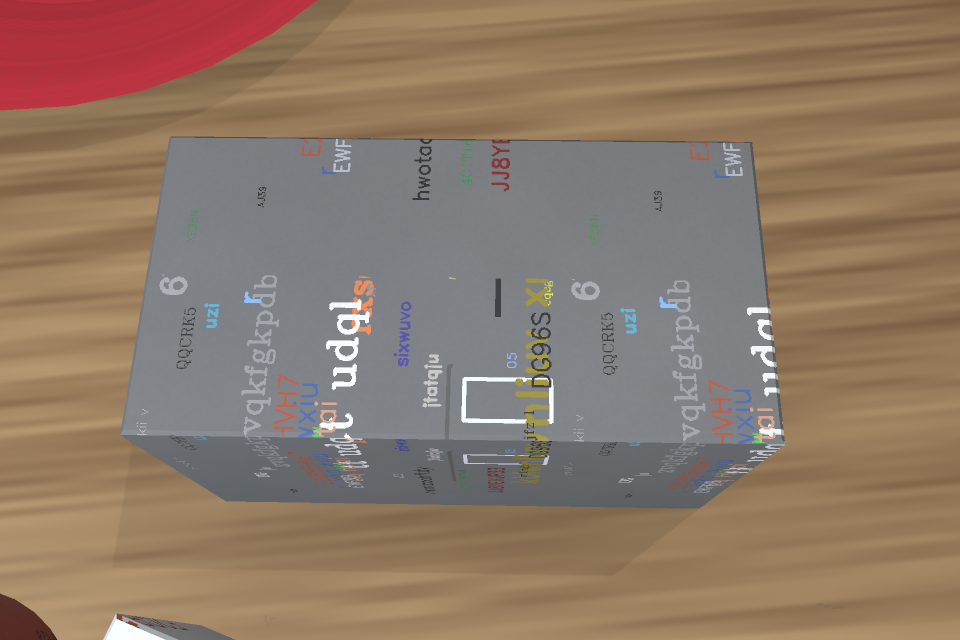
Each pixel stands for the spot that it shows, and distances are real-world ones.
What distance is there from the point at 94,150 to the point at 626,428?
19.2cm

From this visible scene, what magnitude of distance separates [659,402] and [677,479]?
0.037 meters

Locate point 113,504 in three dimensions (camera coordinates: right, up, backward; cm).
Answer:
(-9.5, -4.8, -23.1)

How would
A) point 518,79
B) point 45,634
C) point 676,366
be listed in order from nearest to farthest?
point 676,366, point 45,634, point 518,79

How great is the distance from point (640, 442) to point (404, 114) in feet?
0.490

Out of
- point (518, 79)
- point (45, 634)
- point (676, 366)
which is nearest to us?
point (676, 366)

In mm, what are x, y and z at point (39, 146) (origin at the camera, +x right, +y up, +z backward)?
(-134, 53, -270)

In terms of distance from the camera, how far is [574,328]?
0.170 m

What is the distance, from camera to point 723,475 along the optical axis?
18.9cm

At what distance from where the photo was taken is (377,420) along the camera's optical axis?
164 mm

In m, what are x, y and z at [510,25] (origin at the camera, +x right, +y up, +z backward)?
(0.010, 0.094, -0.285)

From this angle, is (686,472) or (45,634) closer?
(686,472)

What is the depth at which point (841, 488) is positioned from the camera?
231mm

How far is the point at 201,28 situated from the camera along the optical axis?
0.268m

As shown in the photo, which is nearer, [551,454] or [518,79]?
[551,454]

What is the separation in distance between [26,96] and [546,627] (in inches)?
8.10

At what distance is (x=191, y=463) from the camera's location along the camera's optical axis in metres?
0.186

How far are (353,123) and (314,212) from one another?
101 millimetres

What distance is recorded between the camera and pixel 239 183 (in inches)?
7.16

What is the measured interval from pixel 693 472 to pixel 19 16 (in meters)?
0.246

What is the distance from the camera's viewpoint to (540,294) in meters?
0.172

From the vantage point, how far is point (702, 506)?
0.753 ft
